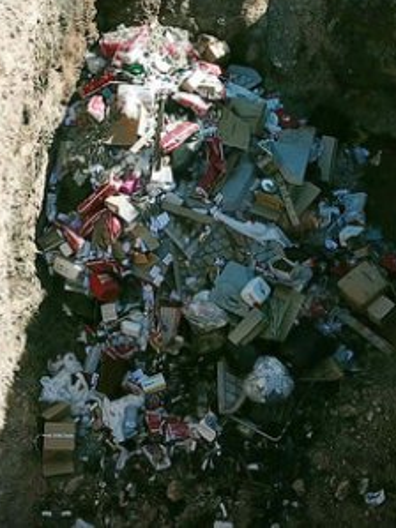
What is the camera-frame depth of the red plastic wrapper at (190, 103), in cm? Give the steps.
Opposite edges: (174, 92), (208, 111)
Real size across the view ≈ 38.1 cm
Size in the image = √((208 − 174)² + (111 − 92)²) = 39 px
Focal length ≈ 880 px
Distance = focal length × real size ÷ size in the image = 880 × 38.1 ÷ 39 = 859.7 cm
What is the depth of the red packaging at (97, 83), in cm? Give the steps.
Opposite edges: (80, 97), (113, 70)
Real size across the view ≈ 42.5 cm
Size in the image = √((113 − 80)² + (97 − 70)²) = 43 px
Distance = focal length × real size ÷ size in the image = 880 × 42.5 ÷ 43 = 869.8 cm
